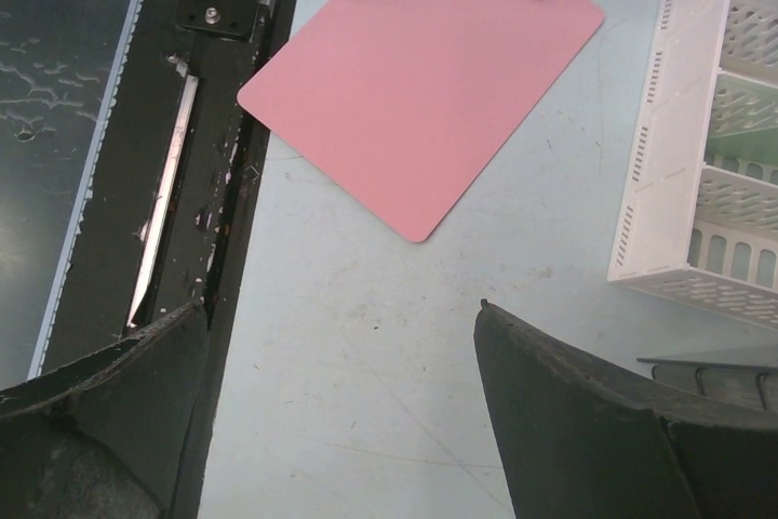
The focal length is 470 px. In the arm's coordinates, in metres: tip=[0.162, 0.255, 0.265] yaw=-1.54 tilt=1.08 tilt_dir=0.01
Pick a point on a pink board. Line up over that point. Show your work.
Pink board: pixel (397, 92)
Going straight down, the gripper lands at: (327, 334)
Error right in the image ≈ 0.063 m
Error up in the image ≈ 0.224 m
Image right, in the arm's axes = (cos(yaw), sin(yaw)) = (cos(-1.54), sin(-1.54)) = (0.031, -1.000)
Image up, in the arm's axes = (-sin(yaw), cos(yaw)) = (1.000, 0.031)
Move = error right × image right + error up × image up = 0.063 × (0.031, -1.000) + 0.224 × (1.000, 0.031) = (0.226, -0.056) m
Goal = tip + move = (0.162, 0.255) + (0.226, -0.056) = (0.388, 0.199) m
Distance to move = √(0.226² + (-0.056)²) = 0.233 m
Lined up to begin with (within 0.02 m)? 0.233 ≥ 0.02, so no
